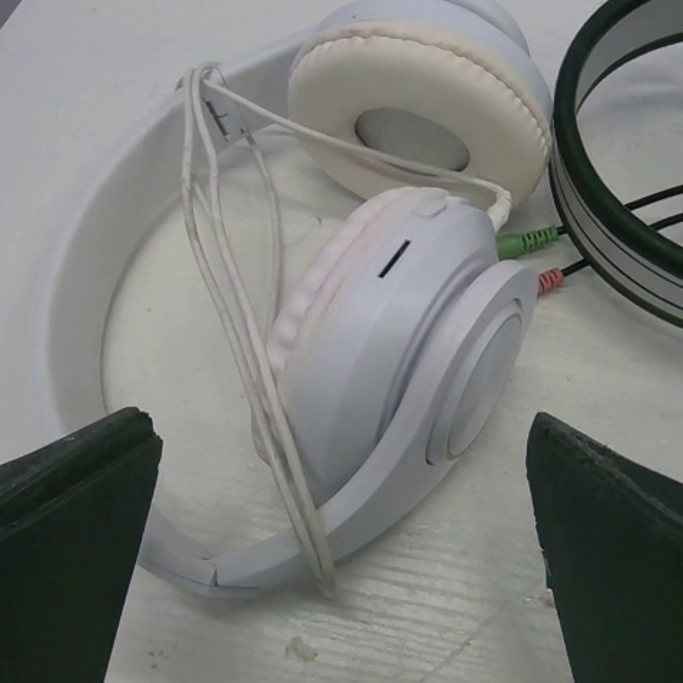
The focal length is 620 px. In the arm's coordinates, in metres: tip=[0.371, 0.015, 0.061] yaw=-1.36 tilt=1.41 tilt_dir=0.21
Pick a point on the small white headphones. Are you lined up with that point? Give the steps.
Small white headphones: pixel (408, 89)
Where the gripper would land if lowered vertically: (336, 421)
Offset right in the picture ~ 0.021 m
Offset up in the picture ~ 0.098 m
Picture right, in the arm's axes = (cos(yaw), sin(yaw)) = (cos(-1.36), sin(-1.36)) = (0.209, -0.978)
Picture up, in the arm's axes = (-sin(yaw), cos(yaw)) = (0.978, 0.209)
Move = offset right * picture right + offset up * picture up = 0.021 * (0.209, -0.978) + 0.098 * (0.978, 0.209) = (0.100, 0.000) m
Goal = tip + move = (0.371, 0.015) + (0.100, 0.000) = (0.471, 0.015) m
Length of the move = sqrt(0.100**2 + 0.000**2) = 0.100 m
Lined up (within 0.02 m)? 0.100 >= 0.02, so no
